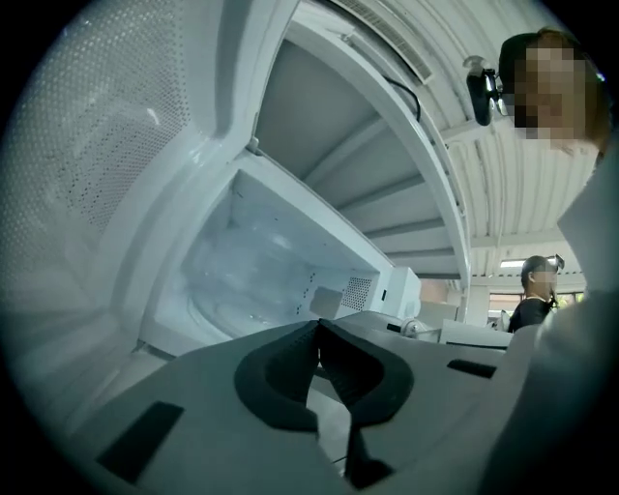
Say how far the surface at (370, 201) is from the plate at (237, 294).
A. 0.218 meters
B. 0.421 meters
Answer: B
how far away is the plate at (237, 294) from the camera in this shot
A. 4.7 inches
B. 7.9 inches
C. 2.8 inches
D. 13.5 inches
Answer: D
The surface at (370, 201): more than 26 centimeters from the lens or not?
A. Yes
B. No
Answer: A
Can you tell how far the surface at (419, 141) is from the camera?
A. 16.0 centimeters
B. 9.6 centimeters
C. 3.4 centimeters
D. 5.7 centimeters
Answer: A
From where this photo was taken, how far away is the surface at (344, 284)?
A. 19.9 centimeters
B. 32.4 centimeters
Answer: B
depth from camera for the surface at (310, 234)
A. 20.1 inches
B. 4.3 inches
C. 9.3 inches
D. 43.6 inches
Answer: C
